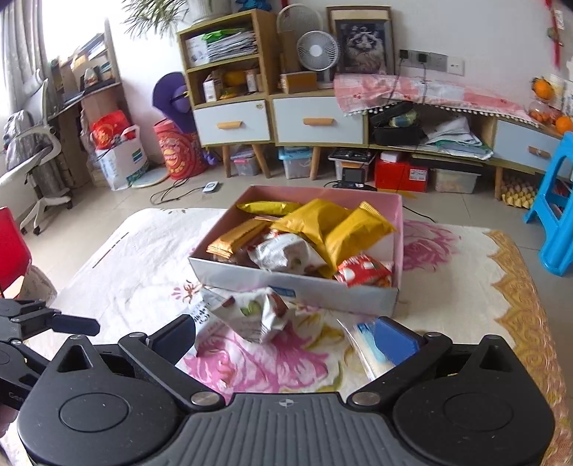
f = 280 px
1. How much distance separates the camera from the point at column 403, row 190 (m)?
1.091 meters
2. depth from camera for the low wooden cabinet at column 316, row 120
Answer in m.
1.033 meters
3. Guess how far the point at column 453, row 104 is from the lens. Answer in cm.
81.6 centimeters
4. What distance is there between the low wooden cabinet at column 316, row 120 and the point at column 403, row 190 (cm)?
46.6 centimeters
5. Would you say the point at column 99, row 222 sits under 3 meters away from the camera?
Yes
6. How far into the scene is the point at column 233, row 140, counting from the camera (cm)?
119.3 centimeters
